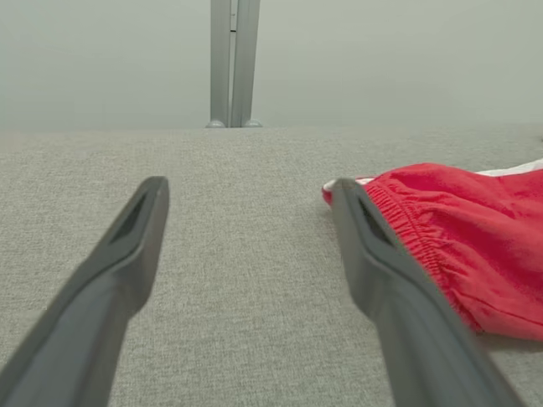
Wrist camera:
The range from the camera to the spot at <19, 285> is 0.230 m.
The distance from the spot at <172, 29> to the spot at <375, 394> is 0.609 m.
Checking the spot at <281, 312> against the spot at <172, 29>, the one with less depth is the spot at <281, 312>.
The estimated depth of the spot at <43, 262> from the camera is 0.246 m.
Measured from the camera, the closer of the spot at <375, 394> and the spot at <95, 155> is the spot at <375, 394>.
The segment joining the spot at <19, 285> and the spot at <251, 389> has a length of 0.146 m.
